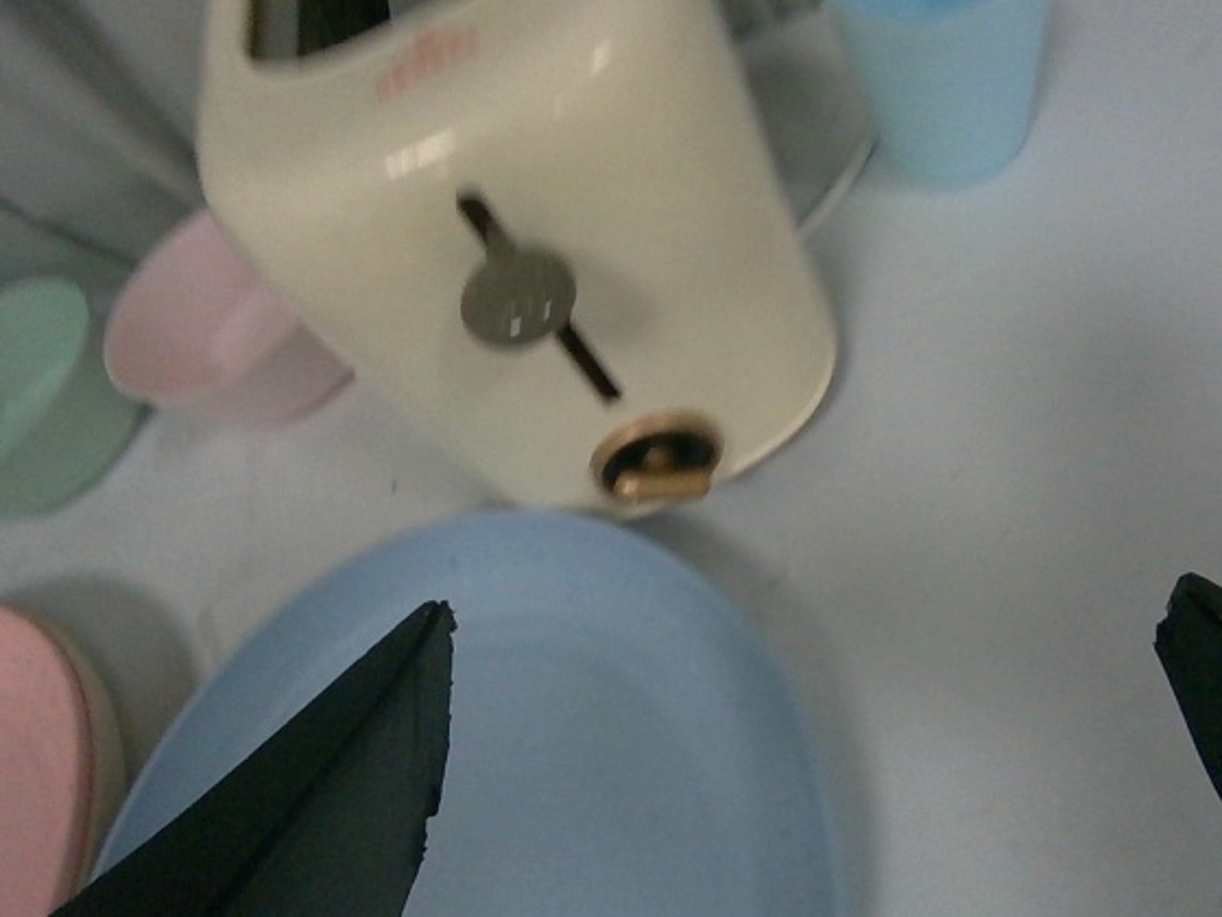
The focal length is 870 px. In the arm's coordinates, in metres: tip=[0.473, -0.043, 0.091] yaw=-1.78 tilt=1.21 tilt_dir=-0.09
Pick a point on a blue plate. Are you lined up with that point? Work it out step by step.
Blue plate: at (633, 771)
Where the gripper would land if it went straight down: (925, 877)
Gap right in the image ≈ -0.079 m
Gap up in the image ≈ 0.031 m
Image right, in the arm's axes = (cos(yaw), sin(yaw)) = (cos(-1.78), sin(-1.78)) = (-0.208, -0.978)
Image up, in the arm's axes = (-sin(yaw), cos(yaw)) = (0.978, -0.208)
Move = gap right × image right + gap up × image up = -0.079 × (-0.208, -0.978) + 0.031 × (0.978, -0.208) = (0.047, 0.071) m
Goal = tip + move = (0.473, -0.043) + (0.047, 0.071) = (0.520, 0.028) m
Distance to move = √(0.047² + 0.071²) = 0.085 m
Lined up (within 0.02 m)? 0.085 ≥ 0.02, so no
